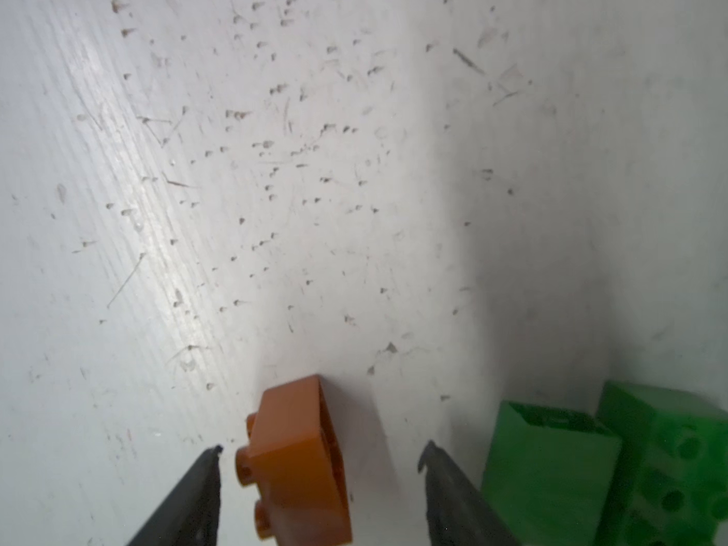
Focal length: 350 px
Seen from the wrist camera, the brown-orange lego at column 296, row 477 is offset from the fingertips by 6 millimeters left.
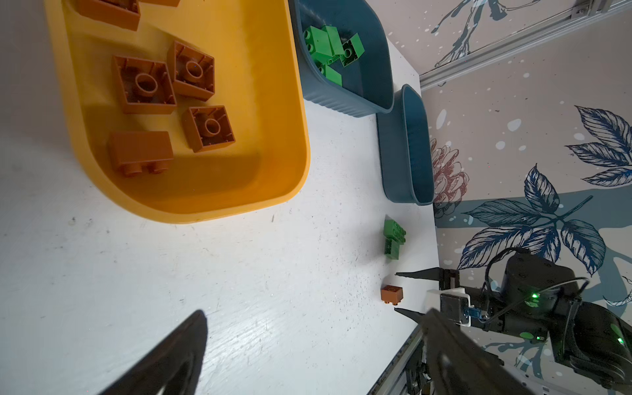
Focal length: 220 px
Seen from the wrist camera, the yellow tub at column 239, row 170 is offset from the fingertips by 75 millimeters left.
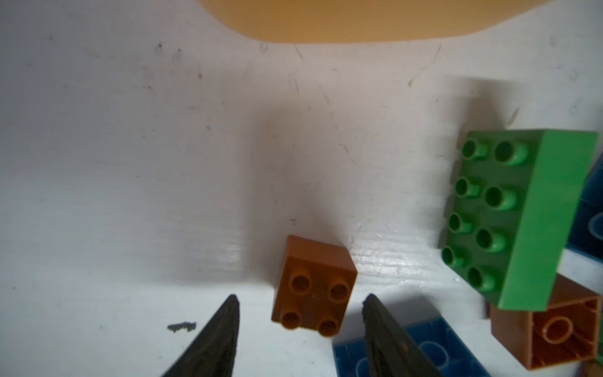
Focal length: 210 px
Seen from the wrist camera, the green eight-stud brick at column 528, row 225 is offset from the fingertips by 83 millimeters right.
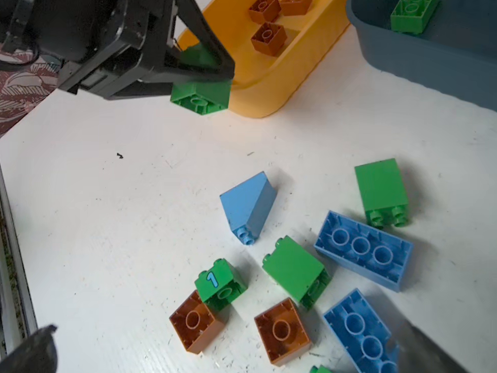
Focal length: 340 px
Seen from the wrist camera, the yellow plastic tub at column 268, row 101 is offset from the fingertips by 48 millimeters right.
